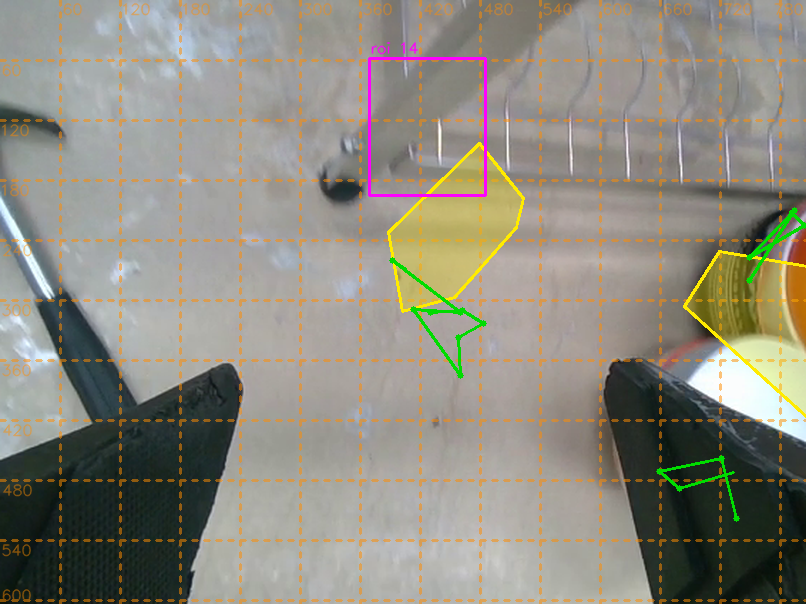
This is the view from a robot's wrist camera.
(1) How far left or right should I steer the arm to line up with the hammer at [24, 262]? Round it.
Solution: 18 cm left
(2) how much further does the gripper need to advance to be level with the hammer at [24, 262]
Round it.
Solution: 9 cm
